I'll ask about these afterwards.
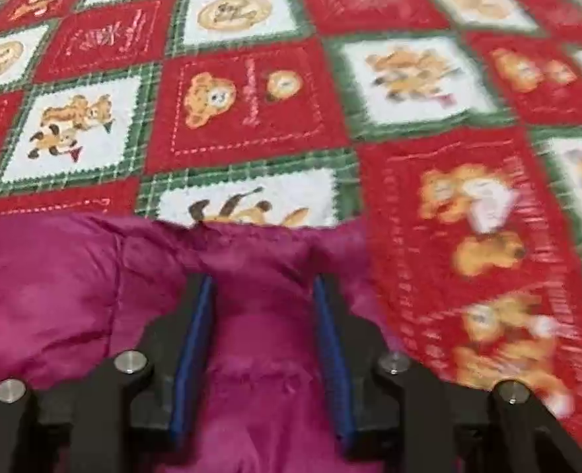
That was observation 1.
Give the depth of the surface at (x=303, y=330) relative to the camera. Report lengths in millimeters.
Roughly 120 millimeters.
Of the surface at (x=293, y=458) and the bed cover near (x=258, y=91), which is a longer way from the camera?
The bed cover near (x=258, y=91).
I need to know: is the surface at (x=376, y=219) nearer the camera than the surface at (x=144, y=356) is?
No.
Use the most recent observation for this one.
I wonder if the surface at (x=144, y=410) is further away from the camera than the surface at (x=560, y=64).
No.
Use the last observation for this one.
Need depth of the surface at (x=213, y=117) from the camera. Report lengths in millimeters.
Roughly 197 millimeters.
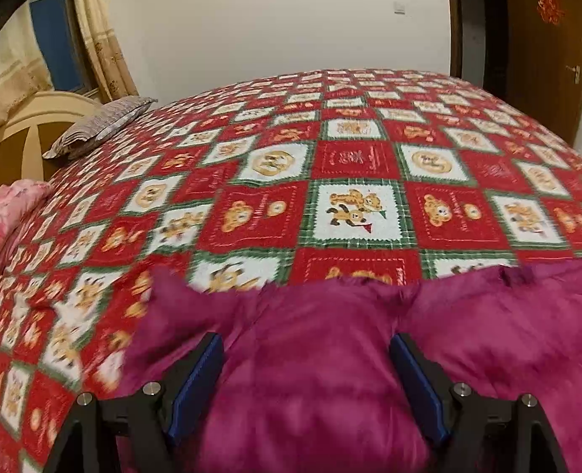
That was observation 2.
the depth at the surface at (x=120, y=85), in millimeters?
Roughly 1237 millimeters.
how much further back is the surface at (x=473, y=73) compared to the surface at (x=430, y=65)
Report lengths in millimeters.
Roughly 1015 millimeters.
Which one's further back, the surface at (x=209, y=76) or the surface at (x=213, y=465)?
The surface at (x=209, y=76).
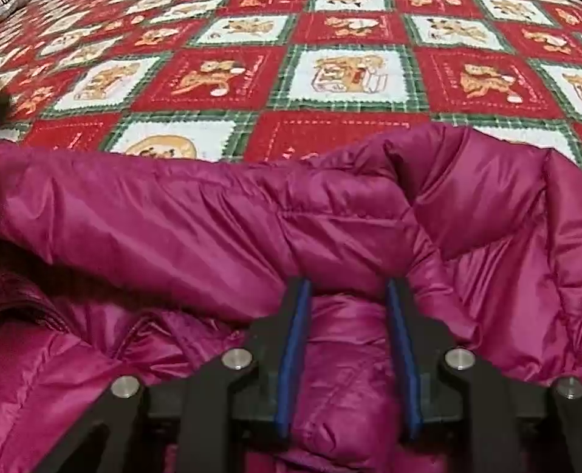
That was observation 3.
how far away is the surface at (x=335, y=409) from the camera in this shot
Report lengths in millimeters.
Roughly 93 millimeters.
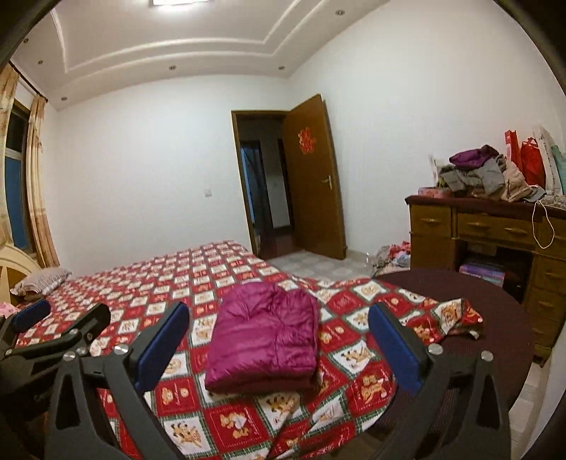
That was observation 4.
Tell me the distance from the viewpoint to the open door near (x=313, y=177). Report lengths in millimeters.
Roughly 2647 millimeters.
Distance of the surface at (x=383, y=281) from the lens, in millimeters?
Roughly 611 millimeters.
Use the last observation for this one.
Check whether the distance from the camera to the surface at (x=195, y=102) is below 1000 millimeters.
No.
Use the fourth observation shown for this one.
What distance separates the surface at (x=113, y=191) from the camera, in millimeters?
Roughly 1915 millimeters.
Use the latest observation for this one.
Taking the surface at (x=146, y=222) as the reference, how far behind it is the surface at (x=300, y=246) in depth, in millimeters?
Roughly 1212 millimeters.
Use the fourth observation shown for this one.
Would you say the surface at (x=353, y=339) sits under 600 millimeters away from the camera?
Yes.
